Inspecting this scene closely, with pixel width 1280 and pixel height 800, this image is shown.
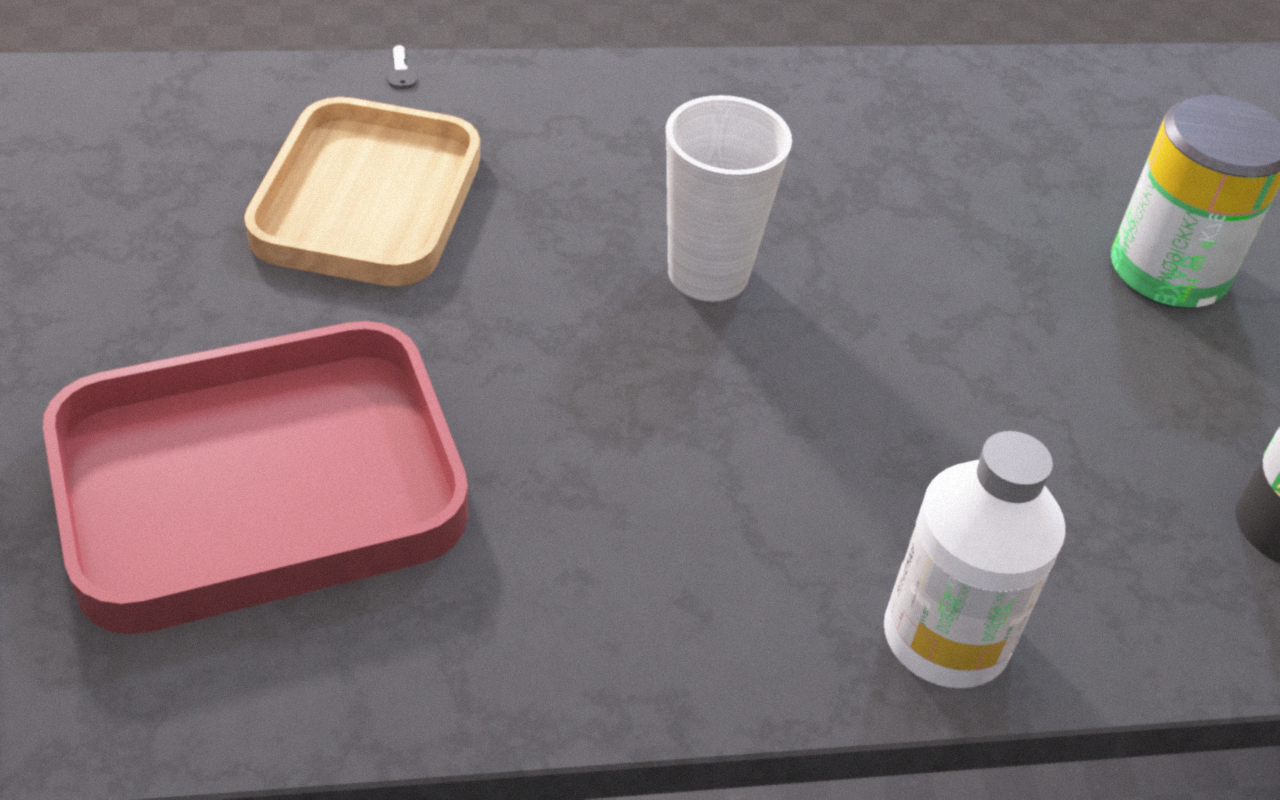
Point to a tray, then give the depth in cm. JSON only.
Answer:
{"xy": [250, 475], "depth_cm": 78.4}

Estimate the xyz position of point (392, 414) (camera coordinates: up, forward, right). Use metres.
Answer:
(-0.008, 0.820, -0.133)

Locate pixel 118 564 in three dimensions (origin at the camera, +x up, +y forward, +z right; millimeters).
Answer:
(-80, 741, -253)

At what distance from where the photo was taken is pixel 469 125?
0.972 m

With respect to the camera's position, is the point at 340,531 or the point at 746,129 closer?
the point at 340,531

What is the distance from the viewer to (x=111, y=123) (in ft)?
3.192

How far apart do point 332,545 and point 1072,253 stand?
1.651ft

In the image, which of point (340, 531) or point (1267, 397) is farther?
point (1267, 397)

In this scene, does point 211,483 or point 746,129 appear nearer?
point 211,483

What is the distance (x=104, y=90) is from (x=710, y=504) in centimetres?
50.4

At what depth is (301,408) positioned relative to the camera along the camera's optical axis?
2.682 ft

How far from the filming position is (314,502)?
775 millimetres

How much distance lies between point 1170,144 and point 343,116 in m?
0.509

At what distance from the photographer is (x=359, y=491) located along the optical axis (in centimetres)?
78.2

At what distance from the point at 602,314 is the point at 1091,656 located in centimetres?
33.1

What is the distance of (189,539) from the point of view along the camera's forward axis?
0.754 metres

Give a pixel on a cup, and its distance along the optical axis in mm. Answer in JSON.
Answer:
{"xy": [720, 199], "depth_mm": 835}

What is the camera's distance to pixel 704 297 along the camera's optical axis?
901 millimetres

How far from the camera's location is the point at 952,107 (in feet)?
3.457
